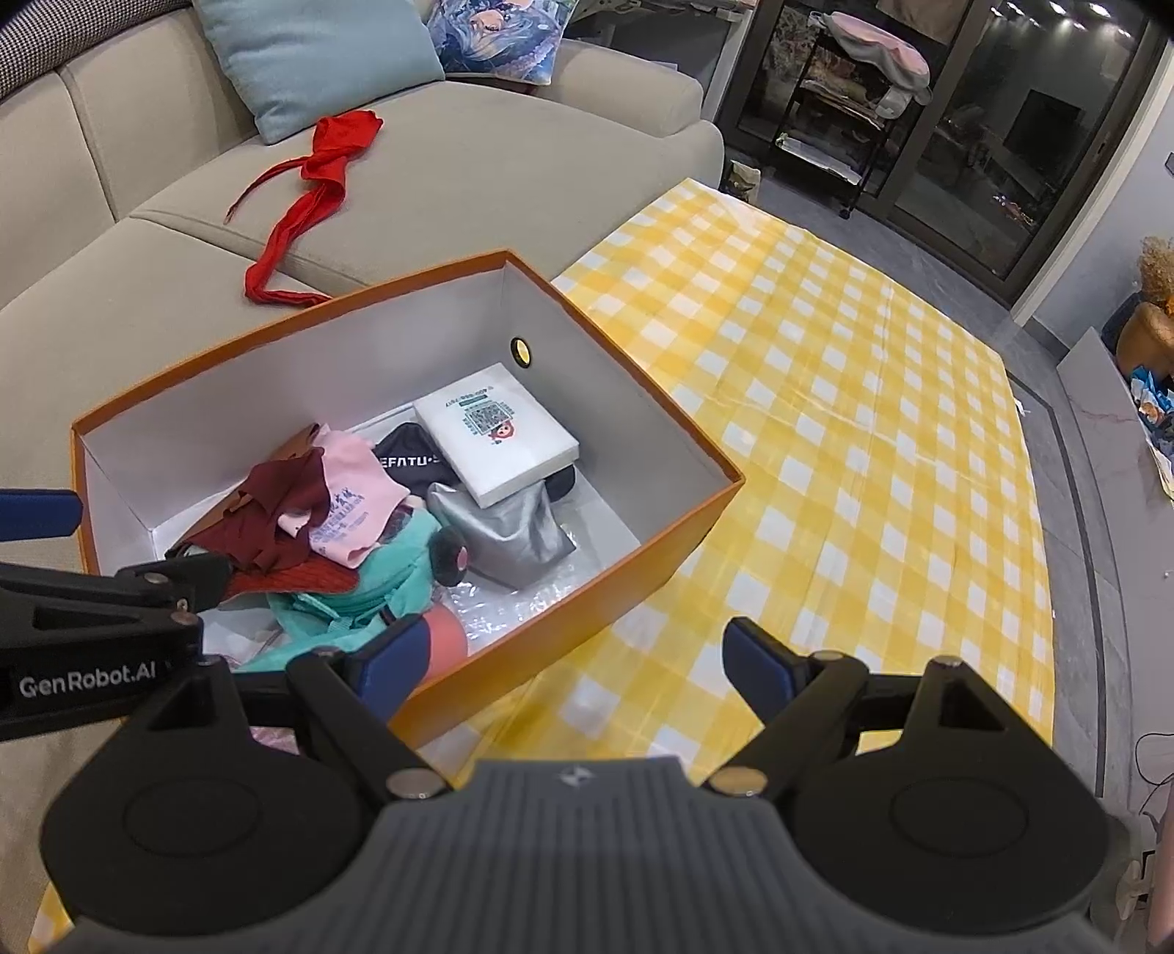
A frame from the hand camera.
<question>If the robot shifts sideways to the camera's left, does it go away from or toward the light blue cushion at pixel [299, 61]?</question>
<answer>toward</answer>
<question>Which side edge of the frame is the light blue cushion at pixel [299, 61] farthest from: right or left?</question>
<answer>right</answer>
